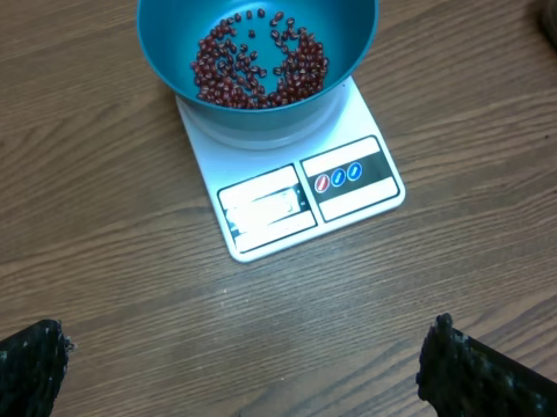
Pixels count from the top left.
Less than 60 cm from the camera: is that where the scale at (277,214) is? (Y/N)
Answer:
Y
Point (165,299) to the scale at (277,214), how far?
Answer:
11.4 cm
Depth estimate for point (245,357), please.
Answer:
29.0 cm
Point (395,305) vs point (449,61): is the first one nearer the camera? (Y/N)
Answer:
Y
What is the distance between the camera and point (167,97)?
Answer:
35.3 cm
